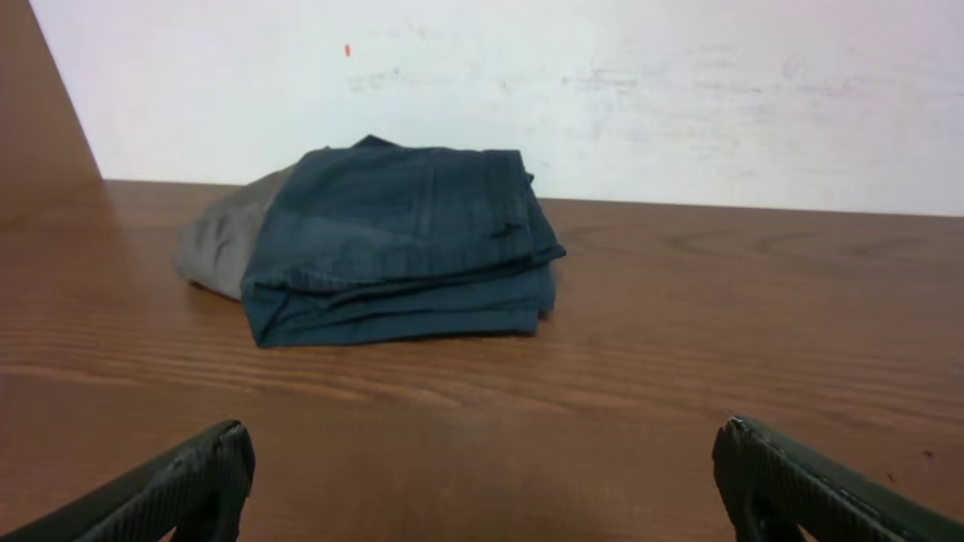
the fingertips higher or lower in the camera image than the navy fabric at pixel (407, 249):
lower
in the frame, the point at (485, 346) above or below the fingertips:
above
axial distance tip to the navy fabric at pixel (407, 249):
282 millimetres
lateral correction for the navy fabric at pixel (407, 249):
left
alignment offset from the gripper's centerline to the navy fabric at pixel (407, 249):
left 61 millimetres; down 80 millimetres
